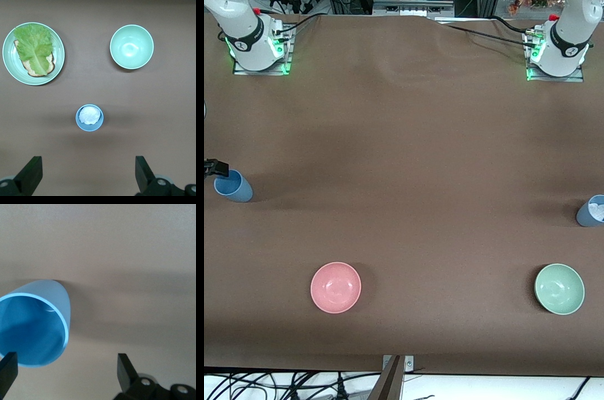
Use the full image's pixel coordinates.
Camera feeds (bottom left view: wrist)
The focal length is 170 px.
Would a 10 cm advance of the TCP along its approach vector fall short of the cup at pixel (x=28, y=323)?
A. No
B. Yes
A.
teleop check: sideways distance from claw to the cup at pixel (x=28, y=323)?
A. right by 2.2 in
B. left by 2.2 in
B.
